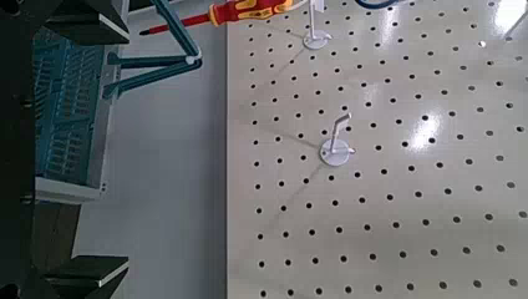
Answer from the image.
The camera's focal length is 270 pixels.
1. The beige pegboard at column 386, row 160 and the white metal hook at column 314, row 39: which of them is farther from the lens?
The white metal hook, it's more distant.
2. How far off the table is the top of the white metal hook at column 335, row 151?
It reaches 13.3 centimetres.
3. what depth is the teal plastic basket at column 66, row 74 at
The camera is 33.5 centimetres from the teal plastic basket at column 66, row 74.
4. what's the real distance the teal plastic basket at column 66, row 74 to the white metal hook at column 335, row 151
Around 34.6 centimetres, point to point.
